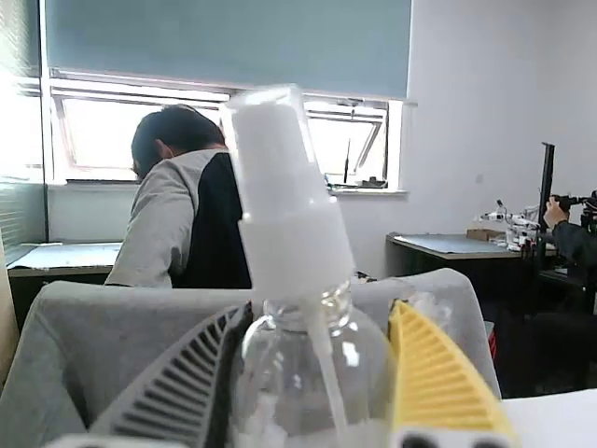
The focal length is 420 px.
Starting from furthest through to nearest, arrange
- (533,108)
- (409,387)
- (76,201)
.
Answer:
(533,108) > (76,201) > (409,387)

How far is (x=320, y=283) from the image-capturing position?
12.3 centimetres

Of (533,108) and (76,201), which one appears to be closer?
(76,201)

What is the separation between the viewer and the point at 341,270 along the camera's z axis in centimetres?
12.7

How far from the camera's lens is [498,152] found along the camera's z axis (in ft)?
8.990

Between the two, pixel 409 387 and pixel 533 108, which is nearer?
pixel 409 387

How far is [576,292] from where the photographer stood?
1.594m

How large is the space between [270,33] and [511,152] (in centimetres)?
172.2

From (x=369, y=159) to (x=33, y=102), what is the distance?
5.772ft

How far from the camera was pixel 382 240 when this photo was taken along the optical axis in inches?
98.97

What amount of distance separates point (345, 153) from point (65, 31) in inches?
60.30

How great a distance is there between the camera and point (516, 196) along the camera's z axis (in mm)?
2784

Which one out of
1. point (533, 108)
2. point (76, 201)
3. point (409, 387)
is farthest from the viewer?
point (533, 108)

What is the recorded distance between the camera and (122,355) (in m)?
0.399

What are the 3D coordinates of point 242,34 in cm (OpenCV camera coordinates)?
(-28.6, -95.1, 210.8)

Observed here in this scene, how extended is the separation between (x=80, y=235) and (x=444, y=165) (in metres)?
2.098

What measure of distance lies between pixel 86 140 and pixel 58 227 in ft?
1.423

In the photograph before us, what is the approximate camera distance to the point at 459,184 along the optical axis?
105.47 inches

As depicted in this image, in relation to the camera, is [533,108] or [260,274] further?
[533,108]

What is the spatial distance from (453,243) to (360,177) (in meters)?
0.683

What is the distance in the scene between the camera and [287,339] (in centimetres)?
12.4

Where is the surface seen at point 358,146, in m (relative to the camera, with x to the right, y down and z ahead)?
(0.357, -0.475, 2.535)

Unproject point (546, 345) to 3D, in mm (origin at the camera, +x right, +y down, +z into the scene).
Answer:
(887, 434, 1520)
